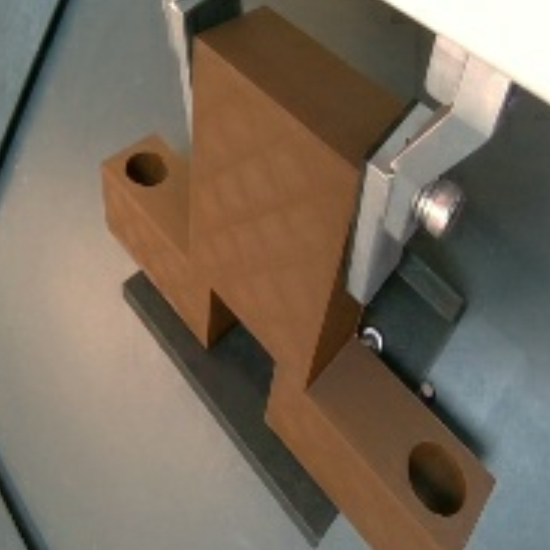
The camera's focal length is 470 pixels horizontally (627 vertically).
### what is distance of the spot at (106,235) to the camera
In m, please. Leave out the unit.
0.267

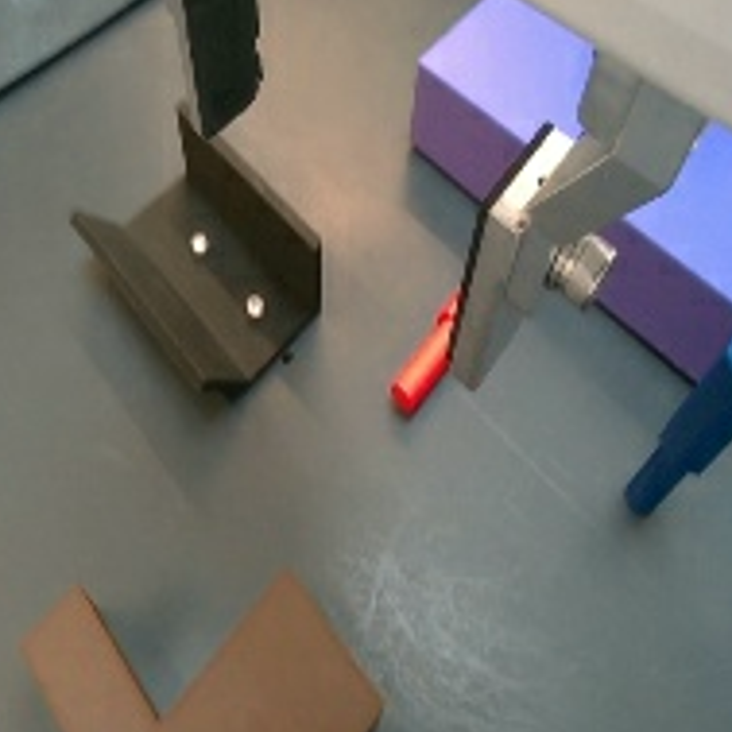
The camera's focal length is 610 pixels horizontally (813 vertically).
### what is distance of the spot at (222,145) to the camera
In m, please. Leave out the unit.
0.342

